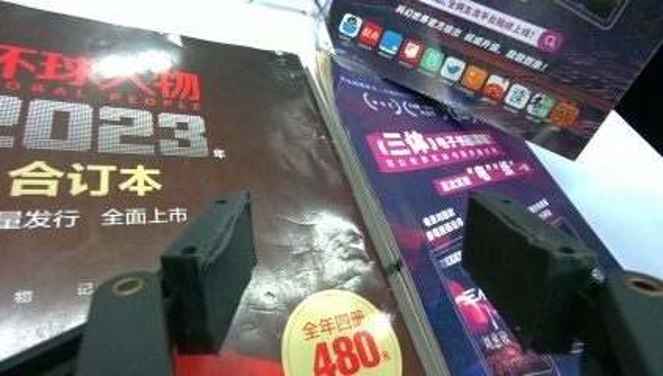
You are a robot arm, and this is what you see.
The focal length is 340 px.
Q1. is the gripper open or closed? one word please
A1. open

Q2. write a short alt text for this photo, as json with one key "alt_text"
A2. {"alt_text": "a black gripper over a glossy dark brown magazine and purple printed material with chinese text"}

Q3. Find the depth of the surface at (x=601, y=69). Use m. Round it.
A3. approximately 0.19 meters

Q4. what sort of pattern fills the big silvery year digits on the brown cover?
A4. a fine dotted grid

